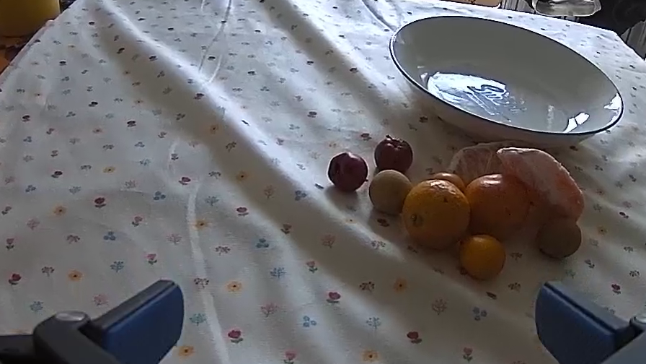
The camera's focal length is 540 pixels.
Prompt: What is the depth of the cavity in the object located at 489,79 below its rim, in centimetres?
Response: 3.3

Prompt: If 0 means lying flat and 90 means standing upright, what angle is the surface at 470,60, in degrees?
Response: 24

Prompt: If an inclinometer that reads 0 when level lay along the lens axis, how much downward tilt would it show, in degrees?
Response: 40

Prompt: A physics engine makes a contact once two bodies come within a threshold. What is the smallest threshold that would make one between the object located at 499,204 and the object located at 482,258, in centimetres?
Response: 1.4

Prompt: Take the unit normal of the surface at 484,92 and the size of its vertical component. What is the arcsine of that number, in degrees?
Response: 89

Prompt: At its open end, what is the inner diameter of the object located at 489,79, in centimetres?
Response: 19.4

